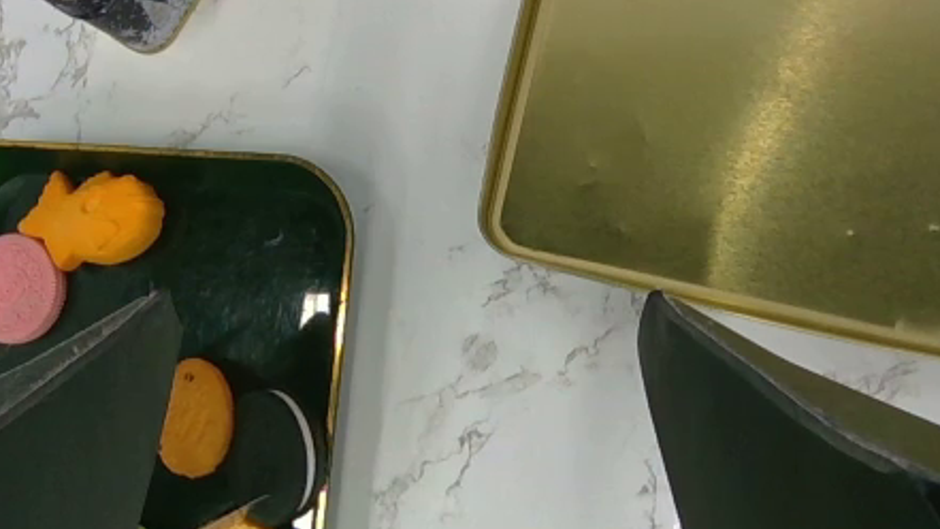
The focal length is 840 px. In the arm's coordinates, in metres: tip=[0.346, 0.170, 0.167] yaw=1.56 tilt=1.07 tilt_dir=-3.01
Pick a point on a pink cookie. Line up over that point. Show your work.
Pink cookie: at (13, 286)
Spot straight below the gripper: (513, 341)
Gap right in the image: about -0.199 m
Gap up in the image: about 0.024 m
Image right, in the arm's axes = (cos(yaw), sin(yaw)) = (cos(1.56), sin(1.56)) = (0.011, 1.000)
Image up, in the arm's axes = (-sin(yaw), cos(yaw)) = (-1.000, 0.011)
Move = gap right * image right + gap up * image up = -0.199 * (0.011, 1.000) + 0.024 * (-1.000, 0.011) = (-0.026, -0.199) m
Goal = tip + move = (0.346, 0.170) + (-0.026, -0.199) = (0.320, -0.029) m
Distance to move = sqrt((-0.026)^2 + (-0.199)^2) = 0.201 m
Already lined up (within 0.02 m)? 0.201 >= 0.02, so no
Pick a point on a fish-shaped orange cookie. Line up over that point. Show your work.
Fish-shaped orange cookie: at (103, 222)
Spot straight below the gripper: (513, 341)
Gap right in the image: about -0.152 m
Gap up in the image: about 0.046 m
Image right, in the arm's axes = (cos(yaw), sin(yaw)) = (cos(1.56), sin(1.56)) = (0.011, 1.000)
Image up, in the arm's axes = (-sin(yaw), cos(yaw)) = (-1.000, 0.011)
Move = gap right * image right + gap up * image up = -0.152 * (0.011, 1.000) + 0.046 * (-1.000, 0.011) = (-0.048, -0.151) m
Goal = tip + move = (0.346, 0.170) + (-0.048, -0.151) = (0.298, 0.019) m
Distance to move = sqrt((-0.048)^2 + (-0.151)^2) = 0.158 m
Already lined up (within 0.02 m)? 0.158 >= 0.02, so no
